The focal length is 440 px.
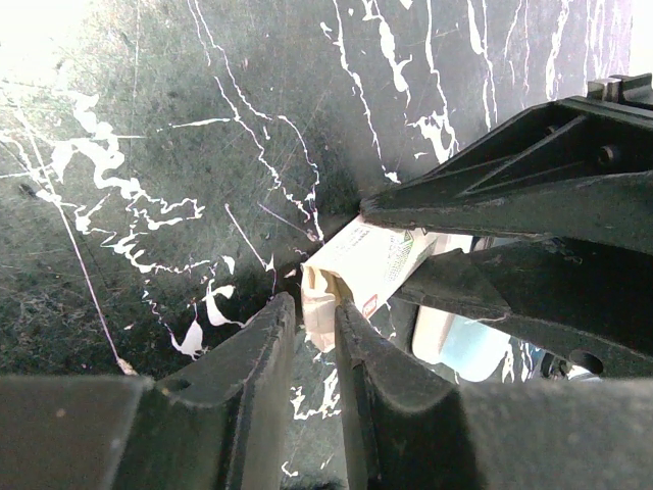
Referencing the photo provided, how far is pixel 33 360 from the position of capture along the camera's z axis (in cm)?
9.5

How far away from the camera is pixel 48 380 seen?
0.109ft

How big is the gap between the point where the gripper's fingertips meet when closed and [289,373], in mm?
27

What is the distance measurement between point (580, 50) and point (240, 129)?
340 millimetres

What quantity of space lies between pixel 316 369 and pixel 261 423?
8.9 centimetres

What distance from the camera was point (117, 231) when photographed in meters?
0.104

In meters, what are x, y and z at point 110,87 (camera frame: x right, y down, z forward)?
(-0.048, -0.035, 0.097)

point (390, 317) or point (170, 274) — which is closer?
point (170, 274)

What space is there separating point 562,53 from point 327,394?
0.976 ft

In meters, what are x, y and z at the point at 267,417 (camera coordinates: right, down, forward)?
(-0.013, 0.037, 0.095)

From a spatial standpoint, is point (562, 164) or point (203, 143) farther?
point (562, 164)

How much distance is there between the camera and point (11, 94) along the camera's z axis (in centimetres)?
8.4

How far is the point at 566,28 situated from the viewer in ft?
1.043

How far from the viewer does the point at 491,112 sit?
0.813 feet

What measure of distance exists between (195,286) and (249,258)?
0.020 meters

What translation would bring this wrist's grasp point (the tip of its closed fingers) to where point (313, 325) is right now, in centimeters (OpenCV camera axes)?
(0.1, 0.8, 0.1)

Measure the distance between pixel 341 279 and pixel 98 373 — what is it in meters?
0.076

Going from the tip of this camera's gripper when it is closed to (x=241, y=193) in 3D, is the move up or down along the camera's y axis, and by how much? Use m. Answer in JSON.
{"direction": "up", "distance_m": 0.034}

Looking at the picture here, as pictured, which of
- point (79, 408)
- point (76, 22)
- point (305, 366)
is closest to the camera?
point (79, 408)

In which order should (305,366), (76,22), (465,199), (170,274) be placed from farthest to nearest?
(305,366) → (465,199) → (170,274) → (76,22)

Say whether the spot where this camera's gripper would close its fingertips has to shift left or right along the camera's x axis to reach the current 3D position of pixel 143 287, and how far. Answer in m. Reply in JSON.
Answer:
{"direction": "left", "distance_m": 0.041}

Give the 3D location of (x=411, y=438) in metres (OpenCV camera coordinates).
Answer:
(0.009, 0.020, 0.046)

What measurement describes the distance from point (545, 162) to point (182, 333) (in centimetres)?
12.5

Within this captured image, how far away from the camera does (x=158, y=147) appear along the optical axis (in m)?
0.108

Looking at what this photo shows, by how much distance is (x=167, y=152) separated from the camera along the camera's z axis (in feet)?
0.361

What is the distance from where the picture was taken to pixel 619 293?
0.140 metres
